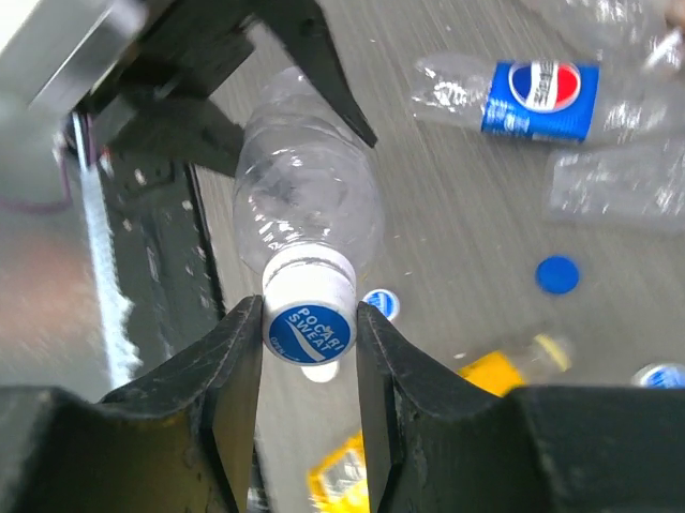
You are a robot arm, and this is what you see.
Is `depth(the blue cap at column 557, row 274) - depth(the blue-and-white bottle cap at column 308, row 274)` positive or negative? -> Positive.
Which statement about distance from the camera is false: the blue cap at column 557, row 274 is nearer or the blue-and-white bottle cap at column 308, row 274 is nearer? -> The blue cap is nearer.
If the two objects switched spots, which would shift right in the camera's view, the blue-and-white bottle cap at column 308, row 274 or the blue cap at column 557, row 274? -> The blue-and-white bottle cap.
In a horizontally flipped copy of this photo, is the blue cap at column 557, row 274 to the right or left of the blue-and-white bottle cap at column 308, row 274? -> Left.
